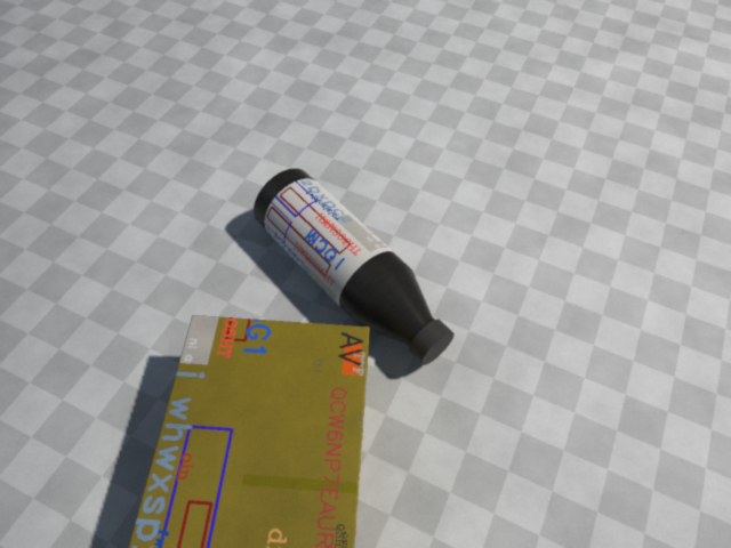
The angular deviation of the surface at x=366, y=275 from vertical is 68°.
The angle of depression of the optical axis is 55°.
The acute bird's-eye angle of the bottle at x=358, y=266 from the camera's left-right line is 49°.
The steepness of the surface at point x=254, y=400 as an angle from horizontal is 0°.
